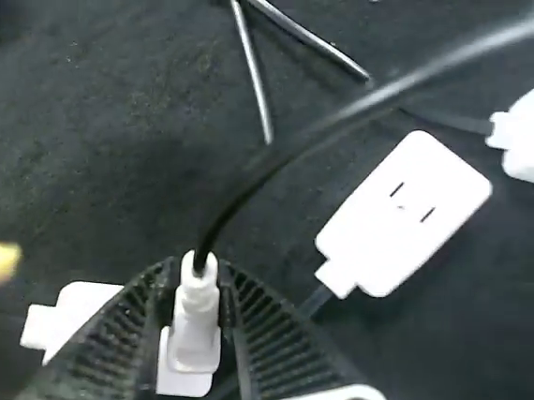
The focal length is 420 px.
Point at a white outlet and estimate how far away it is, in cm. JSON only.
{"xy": [403, 226], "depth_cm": 14.2}
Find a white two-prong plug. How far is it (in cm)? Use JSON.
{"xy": [189, 330], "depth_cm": 12.1}
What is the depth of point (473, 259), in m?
0.141
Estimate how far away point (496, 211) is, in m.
0.144
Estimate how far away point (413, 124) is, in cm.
15.4
